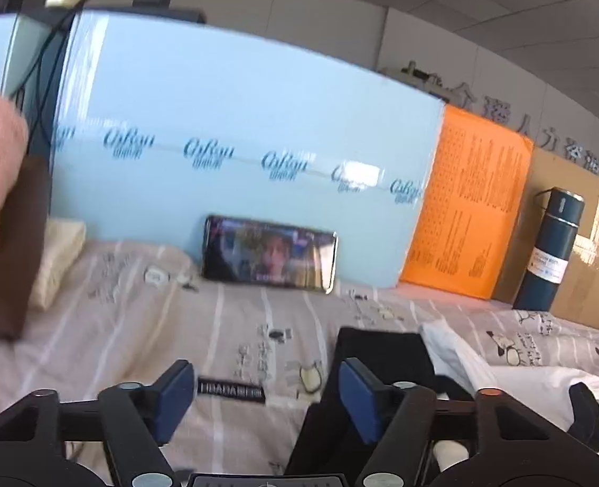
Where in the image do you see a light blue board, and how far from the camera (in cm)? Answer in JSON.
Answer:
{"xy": [242, 130], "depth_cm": 40.9}

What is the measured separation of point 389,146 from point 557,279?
34.8 cm

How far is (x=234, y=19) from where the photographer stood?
11.487 feet

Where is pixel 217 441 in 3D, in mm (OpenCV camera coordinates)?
(-43, 107, 192)

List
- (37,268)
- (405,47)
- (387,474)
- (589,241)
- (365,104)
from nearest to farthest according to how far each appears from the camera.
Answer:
(387,474), (37,268), (365,104), (589,241), (405,47)

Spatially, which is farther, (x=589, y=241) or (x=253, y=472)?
(x=589, y=241)

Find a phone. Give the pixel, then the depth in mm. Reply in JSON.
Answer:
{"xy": [270, 258], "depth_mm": 445}

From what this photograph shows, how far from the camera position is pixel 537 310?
0.547 metres

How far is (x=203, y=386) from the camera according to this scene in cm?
23.5

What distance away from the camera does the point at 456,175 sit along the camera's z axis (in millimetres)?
567

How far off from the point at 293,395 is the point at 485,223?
1.538 ft

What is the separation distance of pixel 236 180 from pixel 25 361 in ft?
0.936

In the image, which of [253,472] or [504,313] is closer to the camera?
[253,472]

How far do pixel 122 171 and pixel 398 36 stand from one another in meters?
4.201

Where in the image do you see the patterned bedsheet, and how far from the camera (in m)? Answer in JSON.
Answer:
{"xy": [173, 330], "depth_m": 0.287}

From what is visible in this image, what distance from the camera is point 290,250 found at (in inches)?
17.89

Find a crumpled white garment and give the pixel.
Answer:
[532, 399]

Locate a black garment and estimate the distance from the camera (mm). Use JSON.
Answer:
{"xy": [379, 357], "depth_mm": 297}

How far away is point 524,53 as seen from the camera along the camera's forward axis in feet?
11.575

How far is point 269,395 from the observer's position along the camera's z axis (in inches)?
9.68

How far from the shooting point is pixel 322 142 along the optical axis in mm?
444

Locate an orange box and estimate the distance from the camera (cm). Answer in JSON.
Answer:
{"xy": [463, 203], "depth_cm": 57.7}

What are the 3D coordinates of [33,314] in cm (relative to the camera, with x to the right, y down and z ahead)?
(-20.4, 5.2, 25.0)
